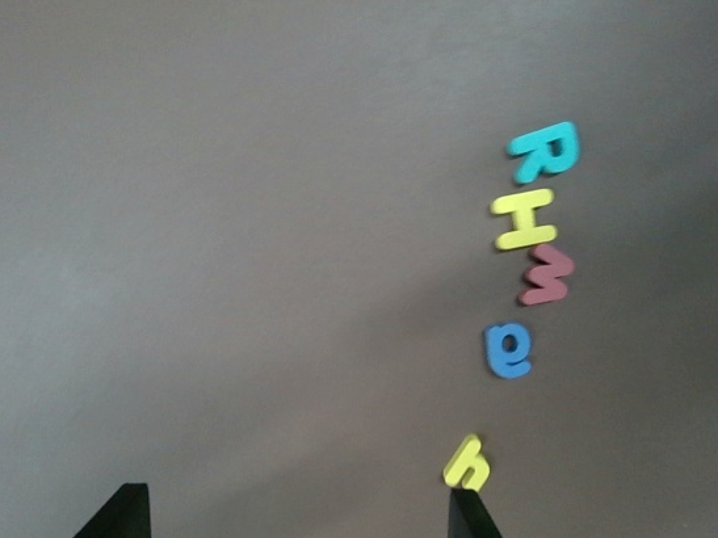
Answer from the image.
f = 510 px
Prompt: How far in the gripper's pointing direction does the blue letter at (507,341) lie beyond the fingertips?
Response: 5.6 in

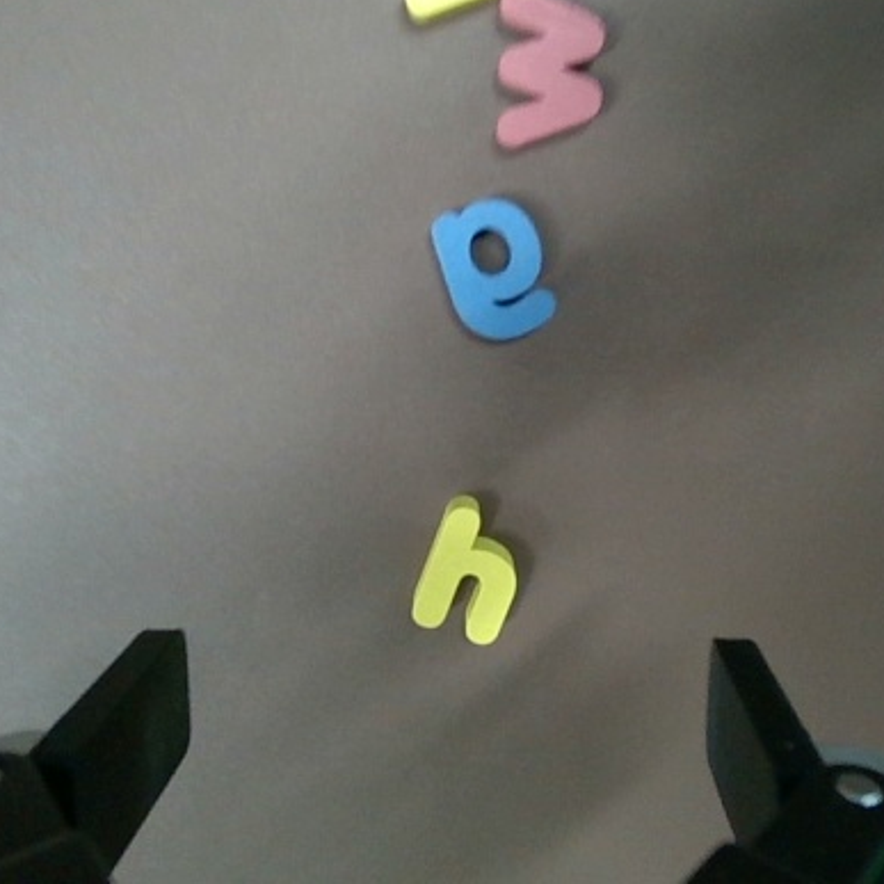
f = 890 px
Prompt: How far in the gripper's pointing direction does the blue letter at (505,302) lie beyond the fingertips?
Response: 2.2 in

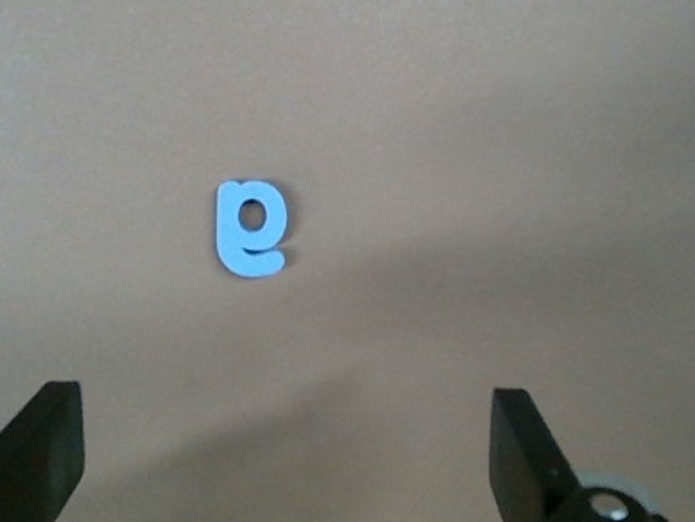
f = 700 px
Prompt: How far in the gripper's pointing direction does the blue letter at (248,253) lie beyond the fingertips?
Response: 3.0 in

